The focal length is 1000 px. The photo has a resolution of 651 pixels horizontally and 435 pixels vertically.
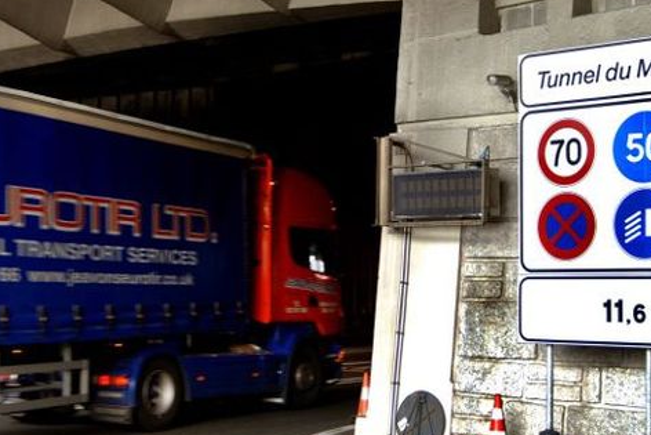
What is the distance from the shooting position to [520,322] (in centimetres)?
850

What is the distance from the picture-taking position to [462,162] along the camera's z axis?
9504 mm

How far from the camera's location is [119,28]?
14.6 meters

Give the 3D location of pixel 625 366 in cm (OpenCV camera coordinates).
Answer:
(250, 124, 843)

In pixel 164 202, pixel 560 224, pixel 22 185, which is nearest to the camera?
pixel 560 224

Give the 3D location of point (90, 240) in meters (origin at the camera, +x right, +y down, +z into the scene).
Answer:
(-2.72, 0.27, 11.45)

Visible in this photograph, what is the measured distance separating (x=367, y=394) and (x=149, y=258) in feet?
12.6

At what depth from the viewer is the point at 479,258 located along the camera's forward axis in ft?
31.1

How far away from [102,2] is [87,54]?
1.80 m

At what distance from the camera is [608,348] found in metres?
8.49

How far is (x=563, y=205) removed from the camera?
8.46 m

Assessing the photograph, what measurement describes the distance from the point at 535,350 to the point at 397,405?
4.83 feet

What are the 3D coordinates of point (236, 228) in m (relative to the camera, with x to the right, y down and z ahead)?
(-1.26, 0.16, 14.09)

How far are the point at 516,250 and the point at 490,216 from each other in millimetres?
394

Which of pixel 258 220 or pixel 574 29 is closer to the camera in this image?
pixel 574 29

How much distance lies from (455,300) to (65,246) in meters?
4.47

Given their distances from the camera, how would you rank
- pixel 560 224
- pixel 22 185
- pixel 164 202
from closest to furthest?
pixel 560 224 → pixel 22 185 → pixel 164 202

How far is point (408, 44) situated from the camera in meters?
10.3

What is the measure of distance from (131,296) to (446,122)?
14.9 ft

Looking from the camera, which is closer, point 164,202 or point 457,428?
point 457,428

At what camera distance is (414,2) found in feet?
34.2

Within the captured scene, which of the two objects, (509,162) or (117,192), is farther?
(117,192)

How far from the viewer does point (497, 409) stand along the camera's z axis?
8.38 m
